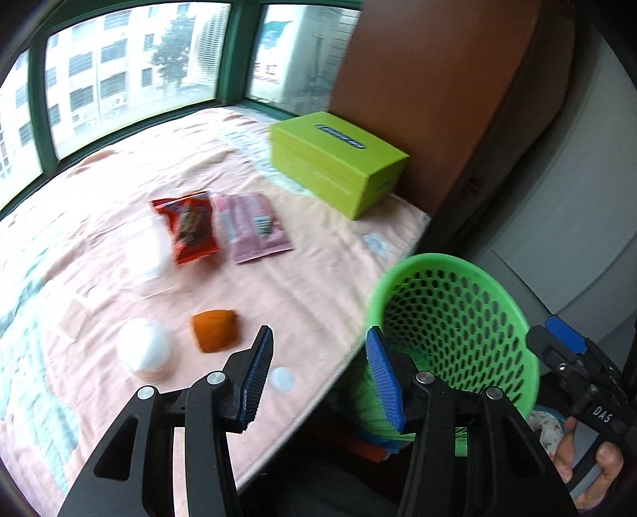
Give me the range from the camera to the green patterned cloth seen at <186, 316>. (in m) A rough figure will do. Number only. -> Not visible.
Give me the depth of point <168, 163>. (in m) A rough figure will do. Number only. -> 0.38
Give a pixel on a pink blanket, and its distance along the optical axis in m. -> <303, 286>, 0.28 meters
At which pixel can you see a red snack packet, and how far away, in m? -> <189, 227>, 0.24 meters
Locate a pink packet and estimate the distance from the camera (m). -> <253, 227>, 0.30 meters
